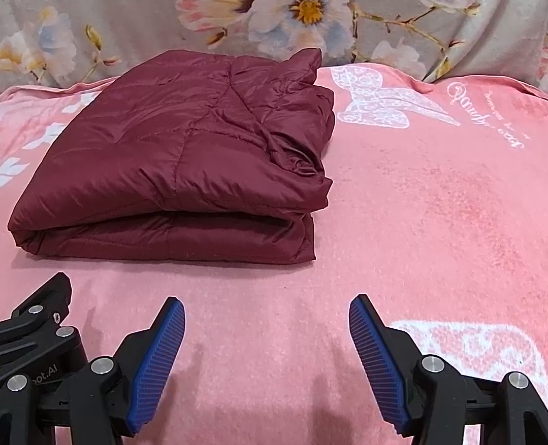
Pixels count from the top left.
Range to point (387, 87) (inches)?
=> 21.6 in, roughly.
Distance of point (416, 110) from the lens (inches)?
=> Depth: 18.4 in.
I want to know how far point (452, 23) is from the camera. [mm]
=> Roughly 485 mm from the viewpoint.
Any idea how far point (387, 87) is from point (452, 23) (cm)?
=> They're about 22.7 cm apart.
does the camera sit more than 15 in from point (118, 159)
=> no
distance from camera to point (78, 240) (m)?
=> It's 0.195 m away.
